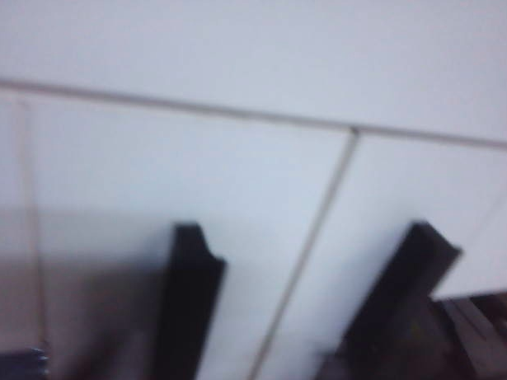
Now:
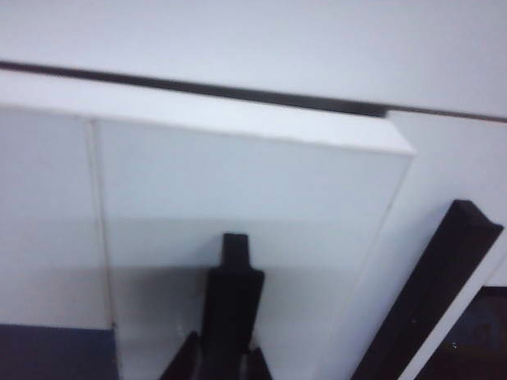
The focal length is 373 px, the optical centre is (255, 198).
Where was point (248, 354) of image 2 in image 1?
on the gripper
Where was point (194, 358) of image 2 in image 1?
on the gripper
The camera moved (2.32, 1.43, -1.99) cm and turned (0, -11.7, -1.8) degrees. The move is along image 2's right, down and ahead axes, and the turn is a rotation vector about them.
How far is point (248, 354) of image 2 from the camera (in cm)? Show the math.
Same point in image 1: it moves with the camera, so can't triangulate
Depth by eye ≈ 8.8 cm
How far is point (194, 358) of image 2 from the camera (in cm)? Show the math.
Same point in image 1: it moves with the camera, so can't triangulate
Depth by eye ≈ 8.6 cm
